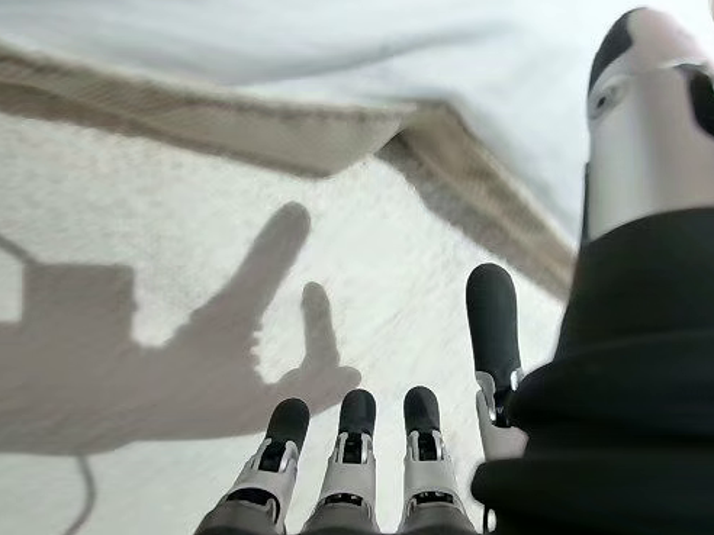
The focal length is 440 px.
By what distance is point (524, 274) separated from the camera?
28.1 cm

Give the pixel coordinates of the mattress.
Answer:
(148, 305)

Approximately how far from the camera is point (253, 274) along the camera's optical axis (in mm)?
208

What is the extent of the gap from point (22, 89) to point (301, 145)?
0.103 metres

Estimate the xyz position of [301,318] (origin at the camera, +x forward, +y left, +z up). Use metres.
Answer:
(0.214, 0.026, -0.025)

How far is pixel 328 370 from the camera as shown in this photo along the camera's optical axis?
21.6 cm

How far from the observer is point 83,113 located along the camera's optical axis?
183mm

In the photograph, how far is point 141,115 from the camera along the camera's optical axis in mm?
188

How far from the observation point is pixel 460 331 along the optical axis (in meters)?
0.247

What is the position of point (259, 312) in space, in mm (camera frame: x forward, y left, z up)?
(210, 45, -21)

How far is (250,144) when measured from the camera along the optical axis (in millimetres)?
202

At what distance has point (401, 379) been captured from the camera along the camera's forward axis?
0.747 ft

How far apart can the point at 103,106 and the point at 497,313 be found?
16.7cm
